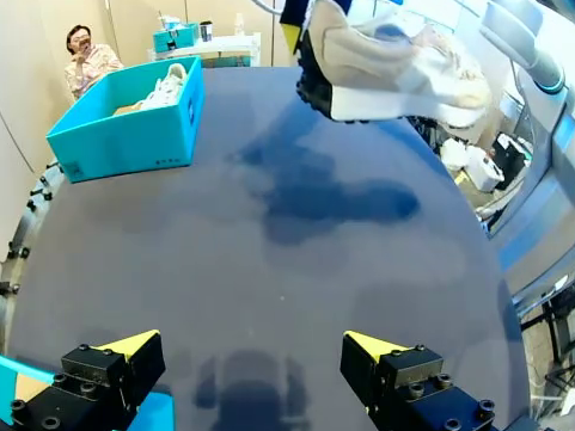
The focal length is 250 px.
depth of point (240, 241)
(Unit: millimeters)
~373mm
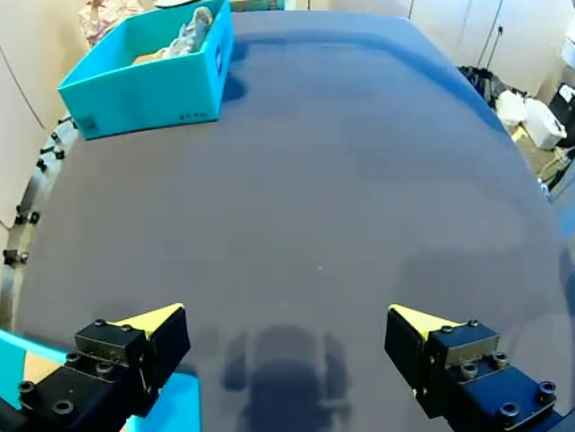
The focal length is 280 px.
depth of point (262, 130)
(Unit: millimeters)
~460mm
